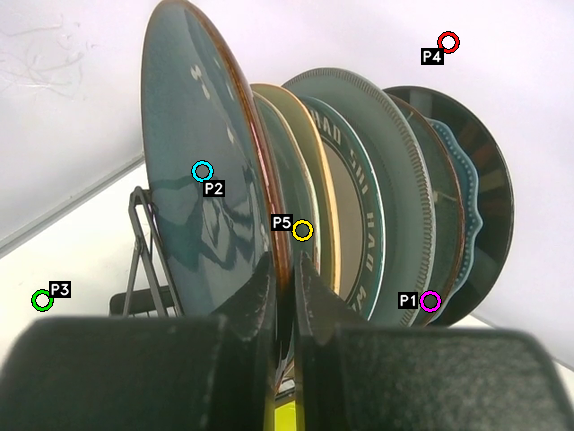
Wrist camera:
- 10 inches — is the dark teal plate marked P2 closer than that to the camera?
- yep
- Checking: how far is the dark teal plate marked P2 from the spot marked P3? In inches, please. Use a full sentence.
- A string stretched from the dark teal plate marked P2 to the spot marked P3 would measure 15.2 inches.
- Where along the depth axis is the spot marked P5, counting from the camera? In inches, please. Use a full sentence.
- The spot marked P5 lies at roughly 6.9 inches from the camera.
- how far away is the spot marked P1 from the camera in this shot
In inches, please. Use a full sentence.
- The distance from the camera to the spot marked P1 comes out to 9.4 inches.
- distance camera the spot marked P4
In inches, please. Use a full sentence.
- The camera sees the spot marked P4 at a depth of 21.2 inches.
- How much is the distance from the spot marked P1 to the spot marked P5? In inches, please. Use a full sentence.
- The spot marked P1 and the spot marked P5 are 4.7 inches apart.
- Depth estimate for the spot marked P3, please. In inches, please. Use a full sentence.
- The camera is separated from the spot marked P3 by 17.8 inches.
